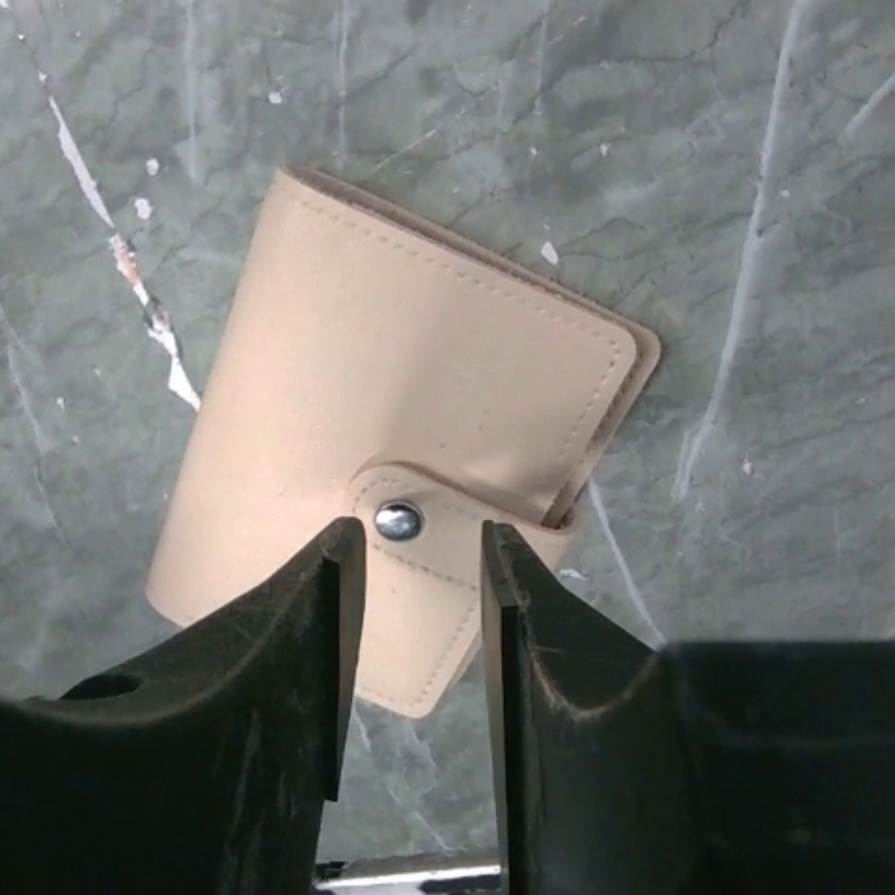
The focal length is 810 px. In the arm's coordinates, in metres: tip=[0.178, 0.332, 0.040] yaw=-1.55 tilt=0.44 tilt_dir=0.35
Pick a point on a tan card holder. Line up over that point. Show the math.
Tan card holder: at (424, 383)
Spot straight below the gripper: (439, 494)
Offset right in the image ≈ -0.003 m
Offset up in the image ≈ 0.023 m
Image right, in the arm's axes = (cos(yaw), sin(yaw)) = (cos(-1.55), sin(-1.55)) = (0.021, -1.000)
Image up, in the arm's axes = (-sin(yaw), cos(yaw)) = (1.000, 0.021)
Move = offset right · image right + offset up · image up = -0.003 · (0.021, -1.000) + 0.023 · (1.000, 0.021) = (0.023, 0.003) m
Goal = tip + move = (0.178, 0.332) + (0.023, 0.003) = (0.201, 0.335) m
Distance to move = √(0.023² + 0.003²) = 0.023 m
Lined up before moving (within 0.02 m)? 0.023 ≥ 0.02, so no
